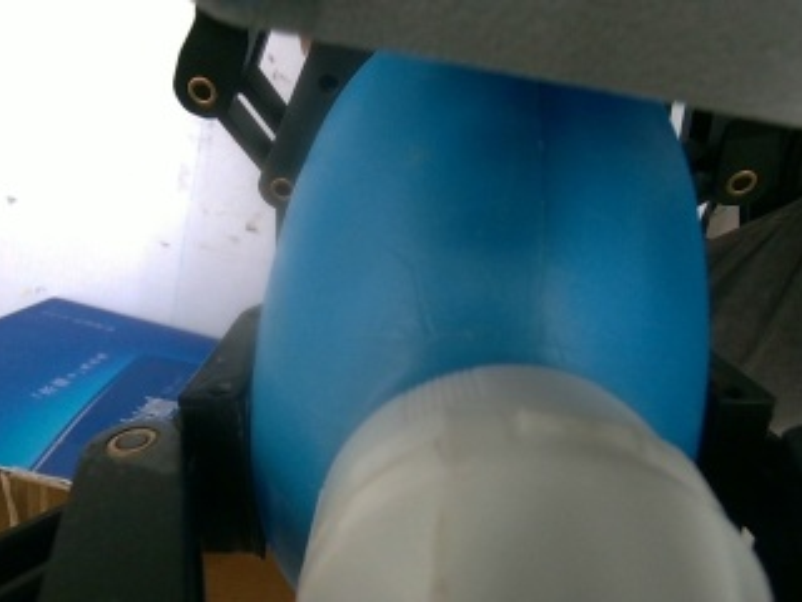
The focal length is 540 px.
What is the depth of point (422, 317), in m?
0.073
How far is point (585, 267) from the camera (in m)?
0.074
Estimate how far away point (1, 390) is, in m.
0.250
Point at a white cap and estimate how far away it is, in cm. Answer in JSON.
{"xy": [507, 495], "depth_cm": 5.4}
